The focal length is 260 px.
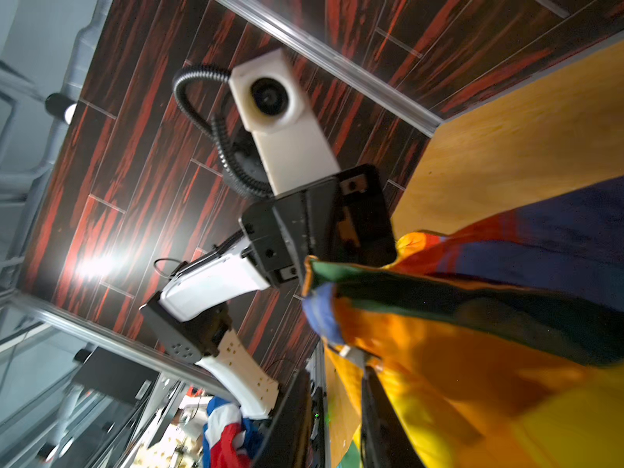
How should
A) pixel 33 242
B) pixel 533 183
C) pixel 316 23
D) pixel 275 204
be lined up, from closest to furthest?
pixel 275 204 < pixel 533 183 < pixel 316 23 < pixel 33 242

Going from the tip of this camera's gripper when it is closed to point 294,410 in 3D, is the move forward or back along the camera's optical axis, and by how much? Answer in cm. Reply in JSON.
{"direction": "back", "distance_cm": 1.9}

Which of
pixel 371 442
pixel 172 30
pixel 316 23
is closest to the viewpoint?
pixel 371 442

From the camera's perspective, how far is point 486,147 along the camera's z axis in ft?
1.42

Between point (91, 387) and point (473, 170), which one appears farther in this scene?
point (91, 387)

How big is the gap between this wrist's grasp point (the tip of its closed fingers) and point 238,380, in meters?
0.45

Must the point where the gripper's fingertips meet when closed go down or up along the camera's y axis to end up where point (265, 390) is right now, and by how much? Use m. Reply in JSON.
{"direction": "down", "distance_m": 0.242}

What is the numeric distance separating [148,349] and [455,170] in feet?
3.25

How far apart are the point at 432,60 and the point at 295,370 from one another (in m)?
0.92

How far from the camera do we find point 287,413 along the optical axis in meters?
0.07

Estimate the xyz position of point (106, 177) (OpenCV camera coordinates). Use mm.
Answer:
(-584, -152, 780)

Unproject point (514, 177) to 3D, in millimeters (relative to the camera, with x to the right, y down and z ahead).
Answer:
(273, -71, 336)

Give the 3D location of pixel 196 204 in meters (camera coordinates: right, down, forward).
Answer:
(-0.342, -0.083, 0.803)

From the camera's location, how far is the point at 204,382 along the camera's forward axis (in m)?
0.87

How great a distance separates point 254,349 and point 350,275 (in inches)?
35.23

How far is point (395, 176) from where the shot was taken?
816 millimetres

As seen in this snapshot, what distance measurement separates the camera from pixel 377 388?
7.9 cm

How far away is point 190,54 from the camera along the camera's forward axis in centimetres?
73.7

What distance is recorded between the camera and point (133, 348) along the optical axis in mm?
847

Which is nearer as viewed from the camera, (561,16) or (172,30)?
(561,16)

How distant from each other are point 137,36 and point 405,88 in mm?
727

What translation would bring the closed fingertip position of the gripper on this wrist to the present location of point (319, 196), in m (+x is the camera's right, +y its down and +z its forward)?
(-0.001, -0.072, 0.066)

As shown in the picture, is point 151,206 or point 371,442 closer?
point 371,442

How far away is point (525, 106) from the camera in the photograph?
0.38m

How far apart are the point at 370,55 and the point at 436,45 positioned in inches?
7.39

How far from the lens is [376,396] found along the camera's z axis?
7.6 cm

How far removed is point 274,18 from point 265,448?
86.3 cm
